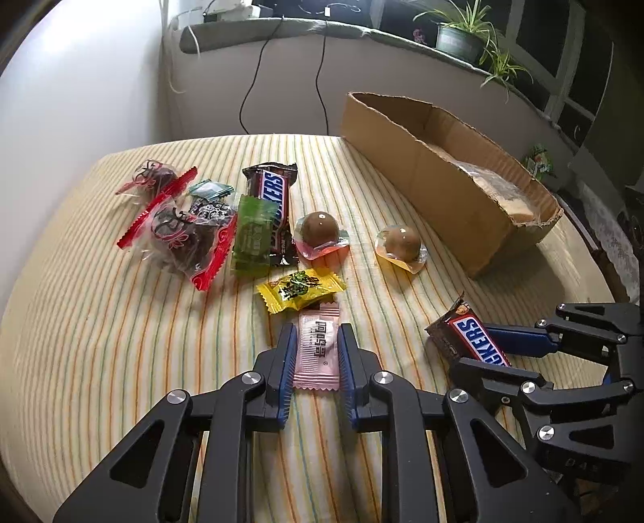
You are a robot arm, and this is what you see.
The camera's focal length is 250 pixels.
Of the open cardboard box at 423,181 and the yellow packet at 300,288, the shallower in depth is the yellow packet.
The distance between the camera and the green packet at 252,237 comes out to 140 mm.
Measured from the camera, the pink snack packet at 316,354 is 118 mm away.
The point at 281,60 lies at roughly 403 mm from the camera.
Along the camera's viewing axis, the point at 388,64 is 427 mm out.
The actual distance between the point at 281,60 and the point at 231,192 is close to 455 mm.
